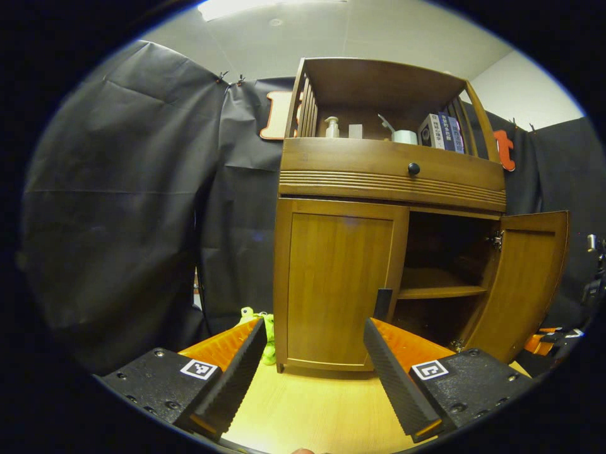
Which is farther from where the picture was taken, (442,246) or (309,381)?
(442,246)

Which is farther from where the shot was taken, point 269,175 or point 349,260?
point 269,175

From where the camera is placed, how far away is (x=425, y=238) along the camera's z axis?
0.650 metres

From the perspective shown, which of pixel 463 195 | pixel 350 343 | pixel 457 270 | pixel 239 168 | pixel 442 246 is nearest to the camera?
pixel 463 195

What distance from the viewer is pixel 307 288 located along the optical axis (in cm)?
42.0

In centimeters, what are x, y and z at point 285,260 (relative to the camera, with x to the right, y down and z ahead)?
(-3.7, 8.0, 42.1)

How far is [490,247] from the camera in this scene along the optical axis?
0.338m

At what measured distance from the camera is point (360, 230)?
0.387 m

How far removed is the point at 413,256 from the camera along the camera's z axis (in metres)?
0.662

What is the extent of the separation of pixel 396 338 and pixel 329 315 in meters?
0.348

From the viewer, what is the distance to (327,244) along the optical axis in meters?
0.402

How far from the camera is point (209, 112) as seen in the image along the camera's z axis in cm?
68.5

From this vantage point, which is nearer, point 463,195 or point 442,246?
point 463,195

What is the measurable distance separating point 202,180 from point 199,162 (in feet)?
0.263

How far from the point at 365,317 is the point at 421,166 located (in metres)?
0.397

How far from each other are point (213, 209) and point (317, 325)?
61.1 centimetres

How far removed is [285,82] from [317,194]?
91.9 centimetres

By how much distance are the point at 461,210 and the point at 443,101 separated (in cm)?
60.7

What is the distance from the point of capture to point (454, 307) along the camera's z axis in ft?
1.560

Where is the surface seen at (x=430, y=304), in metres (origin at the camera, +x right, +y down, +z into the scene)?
(0.525, 0.371, 0.660)

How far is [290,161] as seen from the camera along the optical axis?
40.9cm

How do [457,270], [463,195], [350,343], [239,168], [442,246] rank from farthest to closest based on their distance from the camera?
[239,168] > [442,246] > [457,270] > [350,343] > [463,195]

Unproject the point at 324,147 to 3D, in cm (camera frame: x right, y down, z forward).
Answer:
(4.2, -18.8, 39.2)
